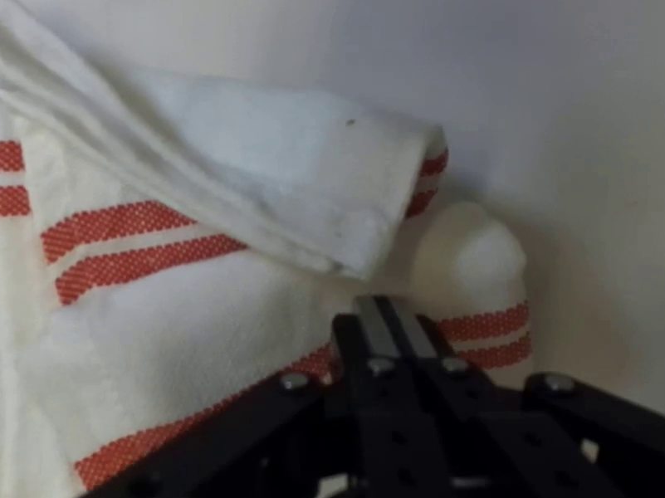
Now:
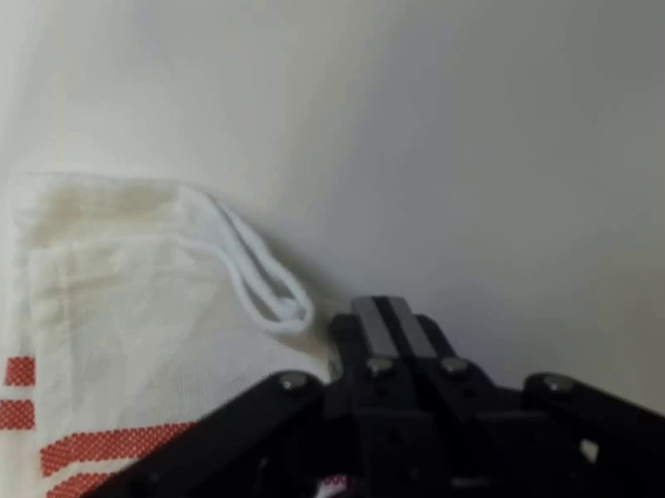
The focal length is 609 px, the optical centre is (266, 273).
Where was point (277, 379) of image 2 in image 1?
on the gripper
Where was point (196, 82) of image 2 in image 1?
out of view
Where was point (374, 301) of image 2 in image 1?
on the gripper
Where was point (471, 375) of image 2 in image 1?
on the gripper
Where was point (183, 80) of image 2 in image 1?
out of view
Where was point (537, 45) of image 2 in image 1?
out of view
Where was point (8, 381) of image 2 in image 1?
out of view
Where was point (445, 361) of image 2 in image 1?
on the gripper
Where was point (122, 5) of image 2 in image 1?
out of view
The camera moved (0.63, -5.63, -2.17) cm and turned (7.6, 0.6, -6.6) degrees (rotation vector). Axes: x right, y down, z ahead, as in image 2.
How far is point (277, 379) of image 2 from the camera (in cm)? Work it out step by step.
Same point in image 1: it moves with the camera, so can't triangulate
Depth ≈ 12.1 cm
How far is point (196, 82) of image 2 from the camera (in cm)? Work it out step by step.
Same point in image 1: out of view, so can't triangulate
Depth ≈ 21.7 cm
